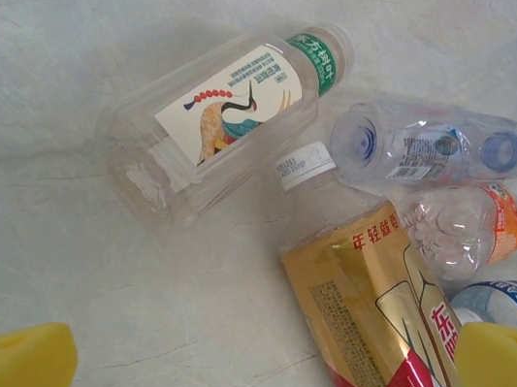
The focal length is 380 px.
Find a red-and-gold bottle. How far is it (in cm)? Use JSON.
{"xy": [384, 324], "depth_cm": 17.1}
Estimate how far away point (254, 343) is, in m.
0.201
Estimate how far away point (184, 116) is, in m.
0.151
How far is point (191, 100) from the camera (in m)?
0.155
